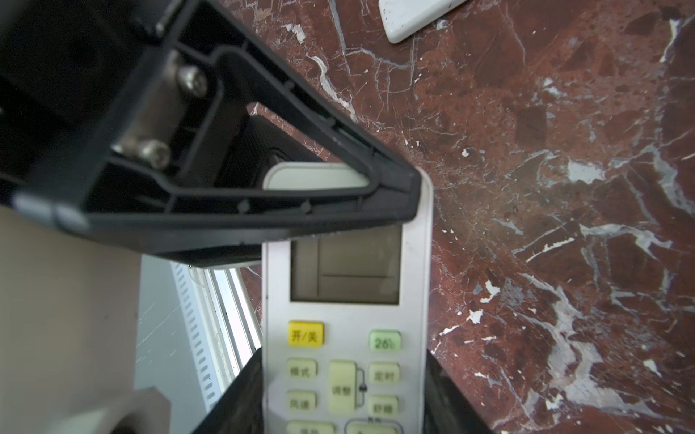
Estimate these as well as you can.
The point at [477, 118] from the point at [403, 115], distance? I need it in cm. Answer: 6.6 cm.
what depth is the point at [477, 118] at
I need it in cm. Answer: 21.0 cm.
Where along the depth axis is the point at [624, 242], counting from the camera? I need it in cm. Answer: 16.0 cm.
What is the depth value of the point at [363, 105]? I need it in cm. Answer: 26.5 cm.
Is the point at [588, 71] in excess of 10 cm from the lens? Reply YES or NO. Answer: YES.
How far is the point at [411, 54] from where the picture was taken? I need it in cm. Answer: 24.5 cm.
